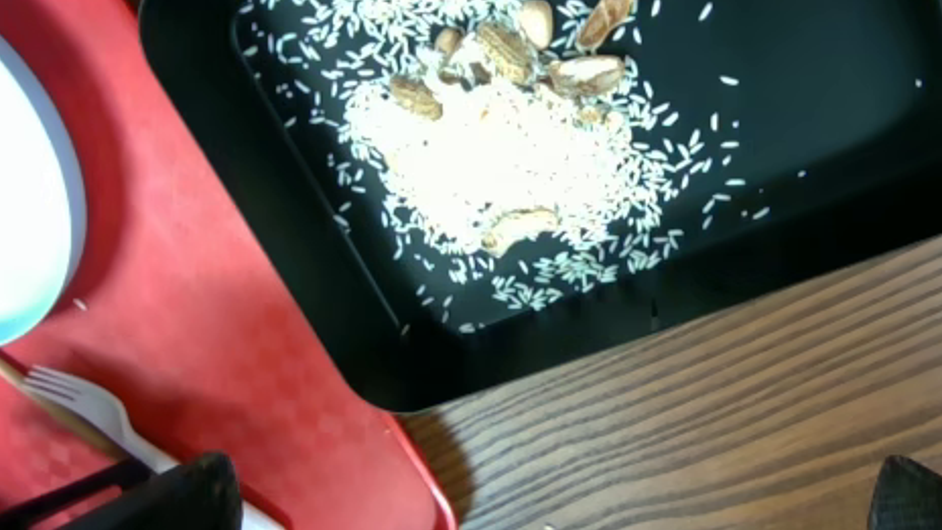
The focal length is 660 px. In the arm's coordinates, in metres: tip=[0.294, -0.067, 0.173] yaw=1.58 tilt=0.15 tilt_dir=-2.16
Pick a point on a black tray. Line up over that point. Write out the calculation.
Black tray: at (888, 161)
Going straight down, the gripper lands at: (611, 179)
Gap right in the image ≈ 0.103 m
Gap up in the image ≈ 0.011 m
Image right, in the arm's axes = (cos(yaw), sin(yaw)) = (cos(1.58), sin(1.58)) = (-0.009, 1.000)
Image up, in the arm's axes = (-sin(yaw), cos(yaw)) = (-1.000, -0.009)
Move = gap right × image right + gap up × image up = 0.103 × (-0.009, 1.000) + 0.011 × (-1.000, -0.009) = (-0.012, 0.103) m
New position = tip + move = (0.294, -0.067) + (-0.012, 0.103) = (0.282, 0.036) m
Length of the move = √((-0.012)² + 0.103²) = 0.104 m
Lined up before moving (within 0.02 m)? 0.104 ≥ 0.02, so no
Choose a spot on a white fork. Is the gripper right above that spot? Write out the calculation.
White fork: at (70, 390)
Going straight down, the gripper lands at: (611, 179)
Gap right in the image ≈ -0.279 m
Gap up in the image ≈ -0.122 m
Image right, in the arm's axes = (cos(yaw), sin(yaw)) = (cos(1.58), sin(1.58)) = (-0.009, 1.000)
Image up, in the arm's axes = (-sin(yaw), cos(yaw)) = (-1.000, -0.009)
Move = gap right × image right + gap up × image up = -0.279 × (-0.009, 1.000) + (-0.122) × (-1.000, -0.009) = (0.125, -0.278) m
New position = tip + move = (0.294, -0.067) + (0.125, -0.278) = (0.419, -0.345) m
Length of the move = √(0.125² + (-0.278)²) = 0.305 m
Lined up (within 0.02 m)? 0.305 ≥ 0.02, so no
